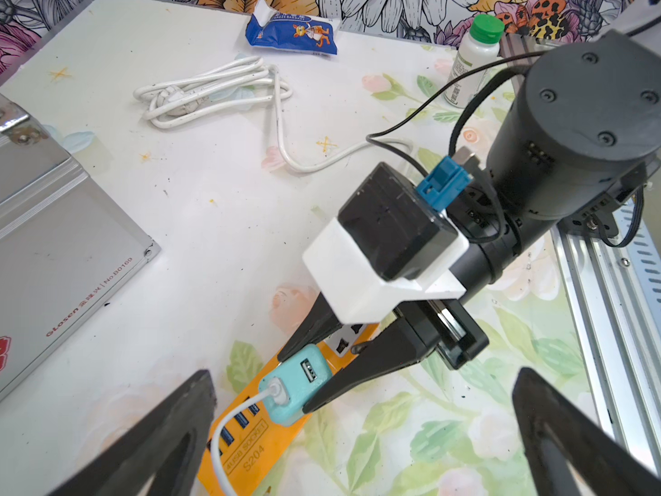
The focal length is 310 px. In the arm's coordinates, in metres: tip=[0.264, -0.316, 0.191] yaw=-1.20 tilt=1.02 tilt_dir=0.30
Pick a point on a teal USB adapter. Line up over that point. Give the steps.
Teal USB adapter: pixel (294, 385)
Going straight down, the gripper lands at: (341, 403)
Error right in the image ≈ -0.032 m
Error up in the image ≈ 0.007 m
Image right, in the arm's axes = (cos(yaw), sin(yaw)) = (cos(-1.20), sin(-1.20)) = (0.362, -0.932)
Image up, in the arm's axes = (-sin(yaw), cos(yaw)) = (0.932, 0.362)
Move = error right × image right + error up × image up = -0.032 × (0.362, -0.932) + 0.007 × (0.932, 0.362) = (-0.005, 0.032) m
New position = tip + move = (0.264, -0.316) + (-0.005, 0.032) = (0.259, -0.284) m
Length of the move = √((-0.005)² + 0.032²) = 0.032 m
Already lined up (within 0.02 m)? 0.032 ≥ 0.02, so no
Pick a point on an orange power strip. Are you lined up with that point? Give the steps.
Orange power strip: pixel (247, 450)
Going straight down, the gripper lands at: (341, 403)
Error right in the image ≈ -0.065 m
Error up in the image ≈ -0.027 m
Image right, in the arm's axes = (cos(yaw), sin(yaw)) = (cos(-1.20), sin(-1.20)) = (0.362, -0.932)
Image up, in the arm's axes = (-sin(yaw), cos(yaw)) = (0.932, 0.362)
Move = error right × image right + error up × image up = -0.065 × (0.362, -0.932) + (-0.027) × (0.932, 0.362) = (-0.049, 0.051) m
New position = tip + move = (0.264, -0.316) + (-0.049, 0.051) = (0.215, -0.265) m
Length of the move = √((-0.049)² + 0.051²) = 0.071 m
Lined up (within 0.02 m)? 0.071 ≥ 0.02, so no
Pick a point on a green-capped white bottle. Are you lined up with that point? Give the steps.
Green-capped white bottle: pixel (476, 60)
Going straight down, the gripper lands at: (341, 403)
Error right in the image ≈ 0.156 m
Error up in the image ≈ 0.363 m
Image right, in the arm's axes = (cos(yaw), sin(yaw)) = (cos(-1.20), sin(-1.20)) = (0.362, -0.932)
Image up, in the arm's axes = (-sin(yaw), cos(yaw)) = (0.932, 0.362)
Move = error right × image right + error up × image up = 0.156 × (0.362, -0.932) + 0.363 × (0.932, 0.362) = (0.395, -0.014) m
New position = tip + move = (0.264, -0.316) + (0.395, -0.014) = (0.659, -0.330) m
Length of the move = √(0.395² + (-0.014)²) = 0.395 m
Lined up (within 0.02 m)? 0.395 ≥ 0.02, so no
